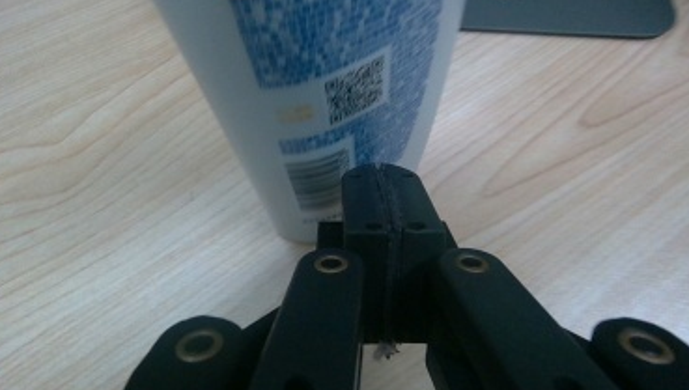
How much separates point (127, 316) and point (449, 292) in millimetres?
108

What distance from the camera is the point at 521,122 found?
15.2 centimetres

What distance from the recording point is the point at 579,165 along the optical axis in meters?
0.14

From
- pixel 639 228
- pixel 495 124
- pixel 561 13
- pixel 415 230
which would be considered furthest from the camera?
pixel 561 13

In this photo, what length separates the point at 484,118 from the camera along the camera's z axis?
154mm

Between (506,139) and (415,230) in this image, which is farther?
(506,139)

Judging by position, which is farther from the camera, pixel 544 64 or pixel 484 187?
pixel 544 64

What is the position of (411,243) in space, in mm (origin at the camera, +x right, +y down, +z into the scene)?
(13, 9, 77)

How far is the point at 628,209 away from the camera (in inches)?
5.30

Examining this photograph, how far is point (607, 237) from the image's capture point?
13.1 cm

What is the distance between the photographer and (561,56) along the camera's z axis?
166 millimetres

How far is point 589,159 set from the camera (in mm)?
144

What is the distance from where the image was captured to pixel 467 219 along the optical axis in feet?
0.45

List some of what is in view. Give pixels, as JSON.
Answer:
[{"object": "bottle", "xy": [318, 75]}]

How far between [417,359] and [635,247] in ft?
0.26

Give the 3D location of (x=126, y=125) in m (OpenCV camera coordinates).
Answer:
(-0.090, -0.028, 0.164)

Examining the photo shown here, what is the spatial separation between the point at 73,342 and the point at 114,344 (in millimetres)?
14
